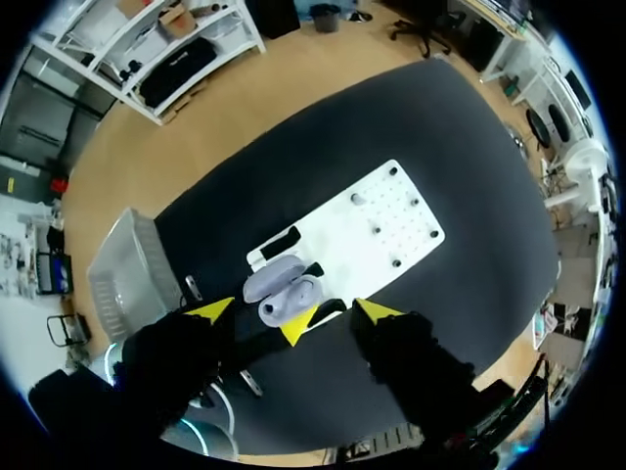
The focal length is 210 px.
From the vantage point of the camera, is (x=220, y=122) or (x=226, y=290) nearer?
(x=226, y=290)

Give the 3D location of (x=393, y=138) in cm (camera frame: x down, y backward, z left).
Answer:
(-15.9, -31.7, -16.4)

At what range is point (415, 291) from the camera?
0.288 metres

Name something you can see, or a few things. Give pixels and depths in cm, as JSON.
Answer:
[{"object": "earbud case", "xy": [279, 288], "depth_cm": 13.9}]

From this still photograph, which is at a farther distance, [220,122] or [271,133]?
[220,122]

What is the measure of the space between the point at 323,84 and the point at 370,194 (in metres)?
1.275

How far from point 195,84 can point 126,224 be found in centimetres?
170.9

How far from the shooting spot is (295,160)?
34.5 cm

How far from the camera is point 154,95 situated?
1.138 metres

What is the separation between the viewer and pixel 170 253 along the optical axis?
37.7 cm

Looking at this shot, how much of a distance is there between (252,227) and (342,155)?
0.196 meters

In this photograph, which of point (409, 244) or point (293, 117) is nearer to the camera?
point (409, 244)

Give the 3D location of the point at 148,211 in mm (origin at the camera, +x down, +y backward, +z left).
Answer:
(-140, -1338, 1234)

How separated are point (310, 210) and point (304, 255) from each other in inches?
2.85

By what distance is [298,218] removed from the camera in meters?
0.334

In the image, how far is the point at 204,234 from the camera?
36.4 cm

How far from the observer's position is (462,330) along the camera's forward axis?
0.260 m

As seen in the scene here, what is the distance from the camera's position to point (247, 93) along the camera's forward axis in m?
1.272
